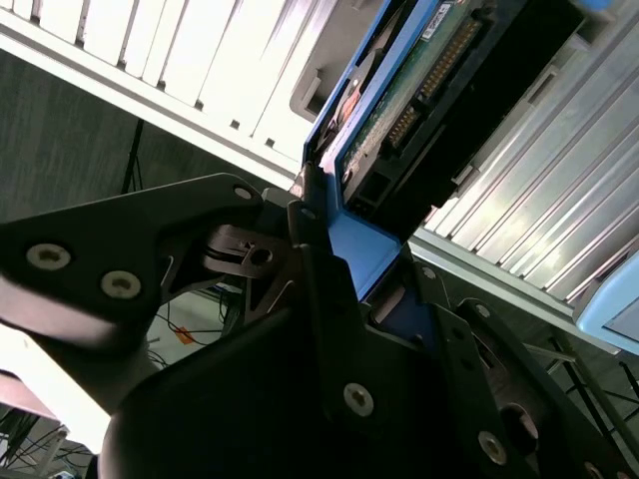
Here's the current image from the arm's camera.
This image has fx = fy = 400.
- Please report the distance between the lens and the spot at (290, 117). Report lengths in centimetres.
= 39.8
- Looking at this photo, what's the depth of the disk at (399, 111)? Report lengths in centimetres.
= 11.8
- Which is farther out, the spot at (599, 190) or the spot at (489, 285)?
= spot at (489, 285)
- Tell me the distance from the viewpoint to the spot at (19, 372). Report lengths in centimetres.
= 7.2
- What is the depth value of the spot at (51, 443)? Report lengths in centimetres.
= 181.0
